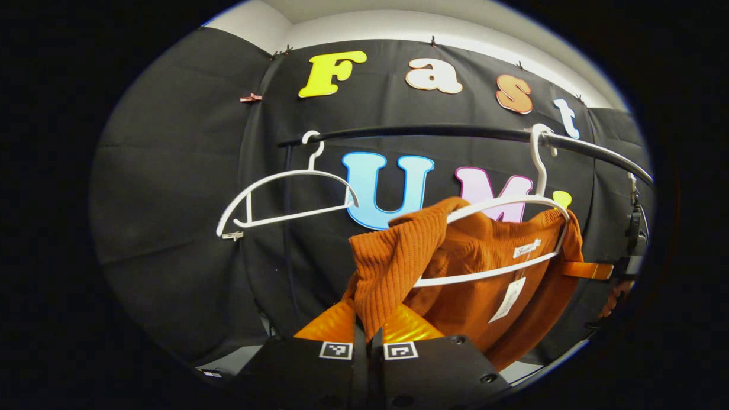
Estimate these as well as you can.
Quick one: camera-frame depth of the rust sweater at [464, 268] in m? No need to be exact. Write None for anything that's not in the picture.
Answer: 0.17 m
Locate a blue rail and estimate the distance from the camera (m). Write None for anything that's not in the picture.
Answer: None
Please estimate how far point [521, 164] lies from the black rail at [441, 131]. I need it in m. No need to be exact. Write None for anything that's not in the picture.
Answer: 0.62 m
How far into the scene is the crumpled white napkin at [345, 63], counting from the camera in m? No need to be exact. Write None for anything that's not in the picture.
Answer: None
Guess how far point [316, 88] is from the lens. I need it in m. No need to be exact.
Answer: 0.68 m
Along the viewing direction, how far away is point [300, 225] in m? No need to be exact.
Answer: 0.79 m
